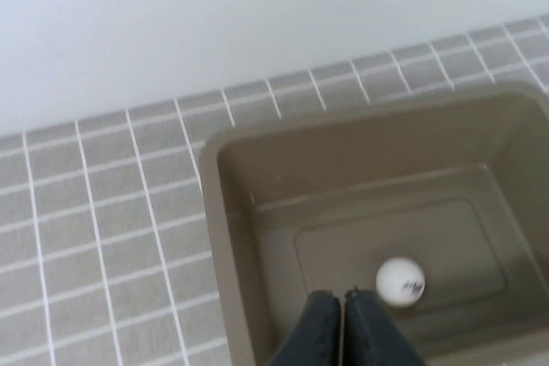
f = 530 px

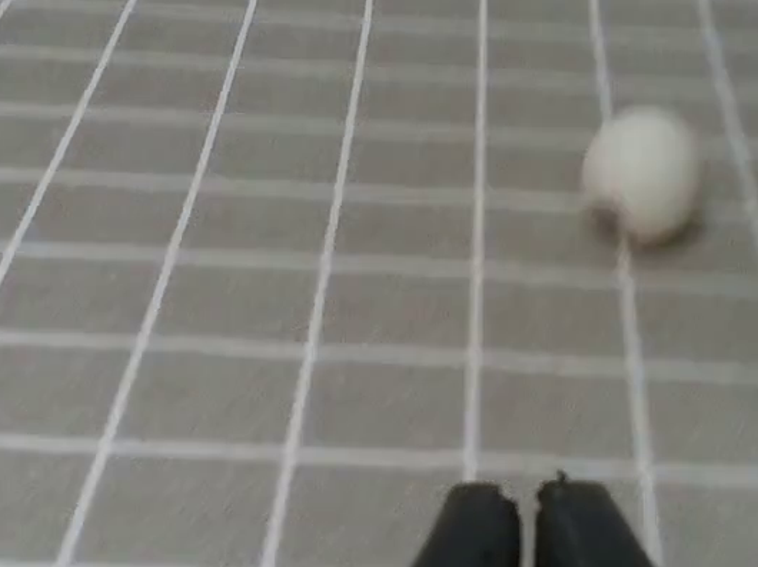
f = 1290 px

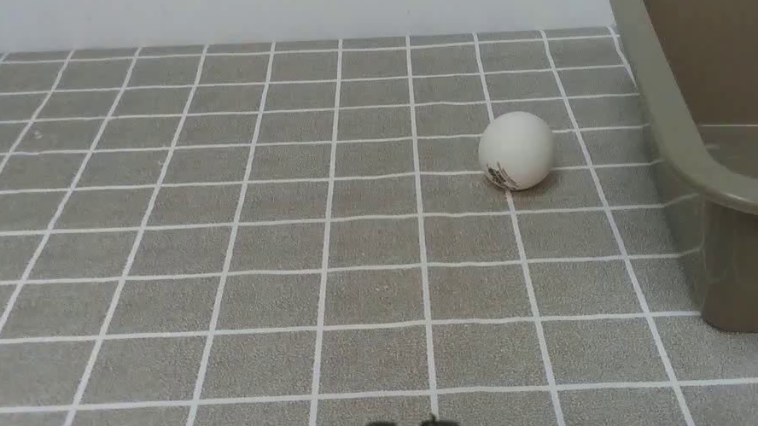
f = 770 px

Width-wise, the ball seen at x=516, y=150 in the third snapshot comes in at 40 millimeters.
